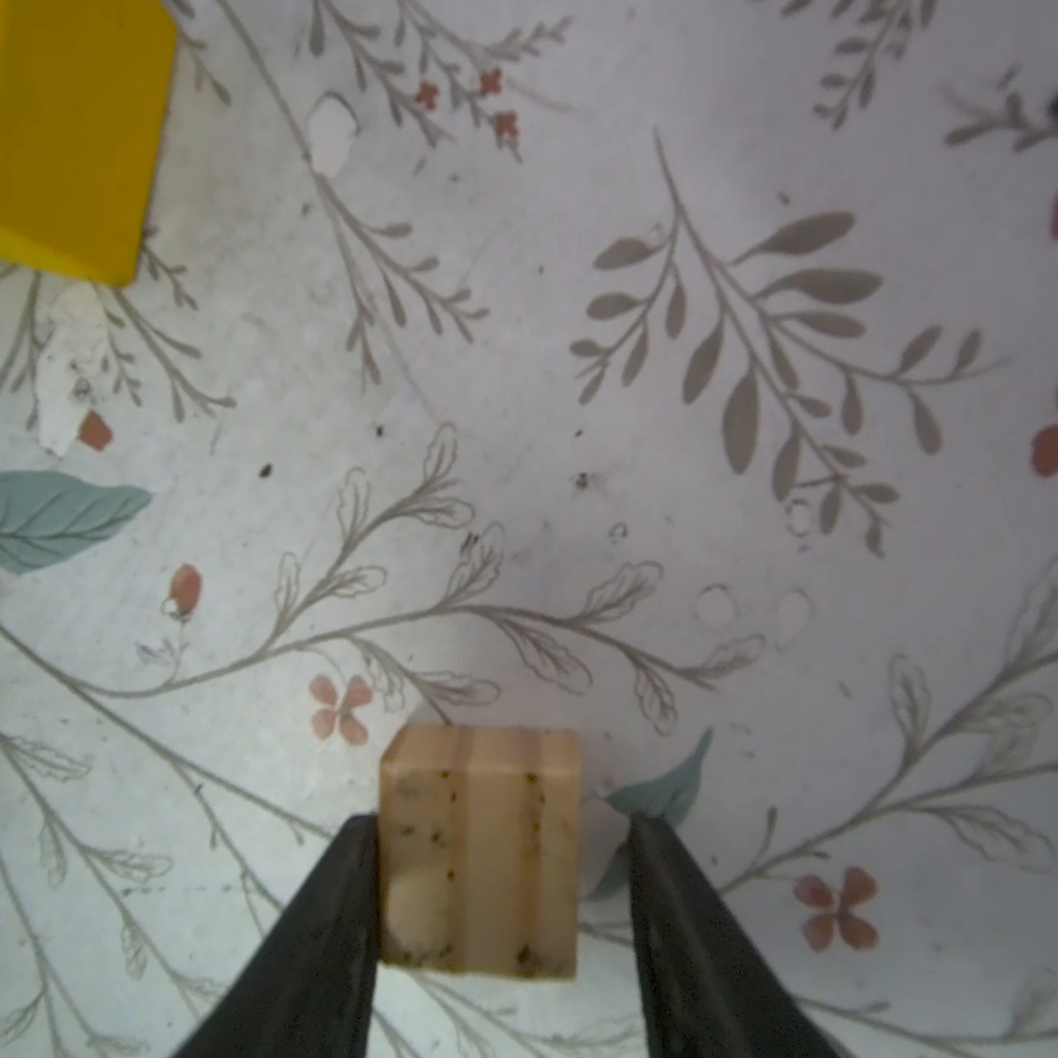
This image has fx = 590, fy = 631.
A gripper closing on the small tan block located at (480, 809) needs an opening of about 0.03m.
